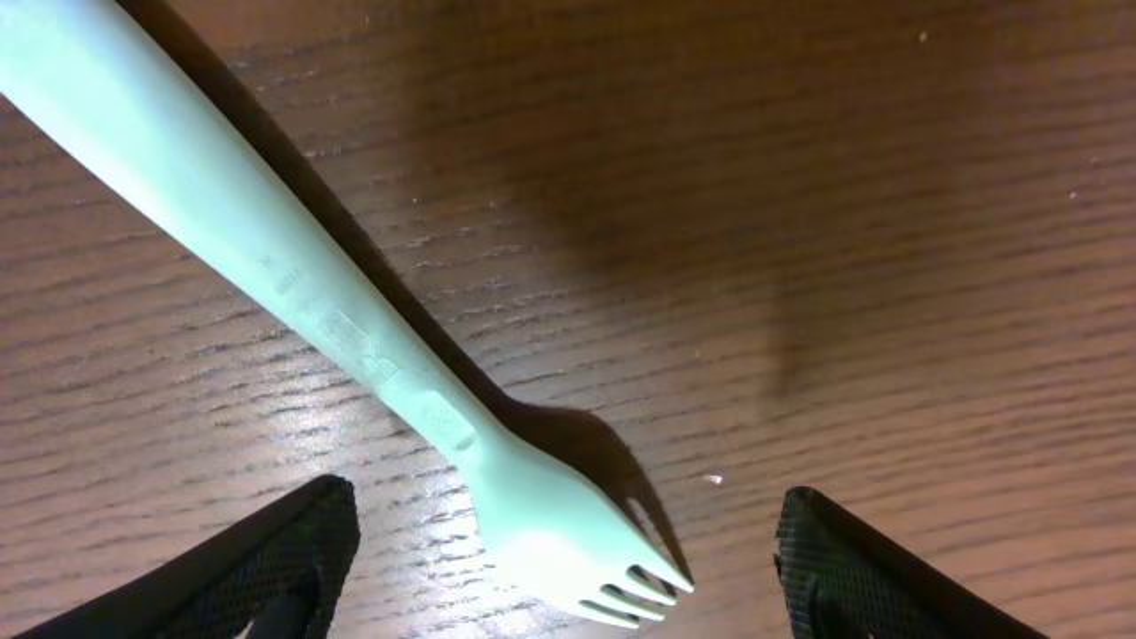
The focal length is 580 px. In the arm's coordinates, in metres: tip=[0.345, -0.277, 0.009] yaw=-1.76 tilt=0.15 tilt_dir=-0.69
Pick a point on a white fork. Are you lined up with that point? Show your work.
White fork: pixel (93, 80)
Going straight down, the gripper lands at: (558, 492)
Gap right in the image: about -0.069 m
Gap up in the image: about 0.070 m
Image right, in the arm's axes = (cos(yaw), sin(yaw)) = (cos(-1.76), sin(-1.76)) = (-0.188, -0.982)
Image up, in the arm's axes = (-sin(yaw), cos(yaw)) = (0.982, -0.188)
Move = gap right * image right + gap up * image up = -0.069 * (-0.188, -0.982) + 0.070 * (0.982, -0.188) = (0.082, 0.055) m
Goal = tip + move = (0.345, -0.277) + (0.082, 0.055) = (0.427, -0.222) m
Distance to move = sqrt(0.082^2 + 0.055^2) = 0.099 m
Lined up (within 0.02 m)? 0.099 >= 0.02, so no
